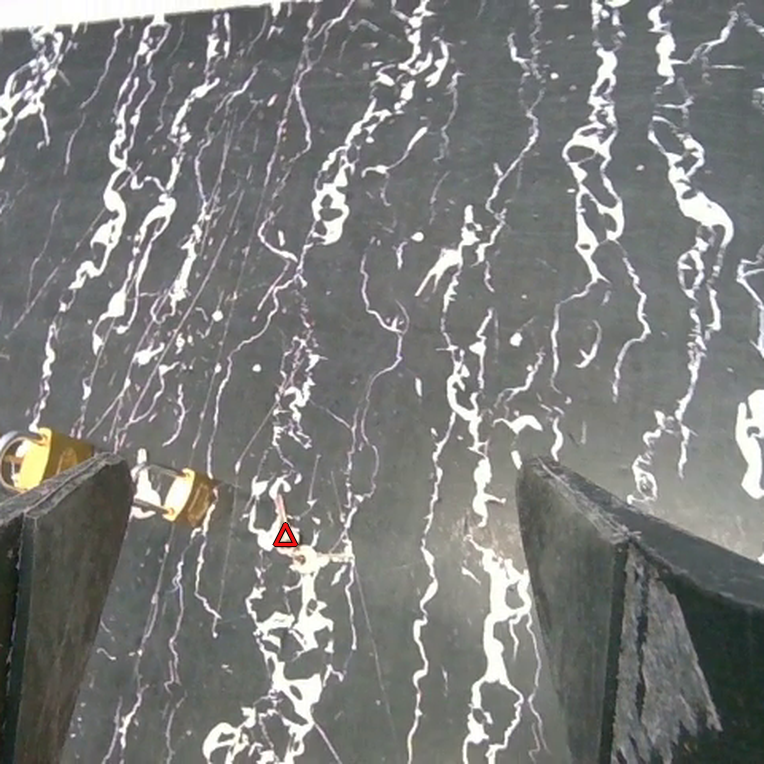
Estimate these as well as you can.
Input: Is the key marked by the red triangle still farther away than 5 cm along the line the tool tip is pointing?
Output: yep
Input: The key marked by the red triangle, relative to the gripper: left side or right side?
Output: left
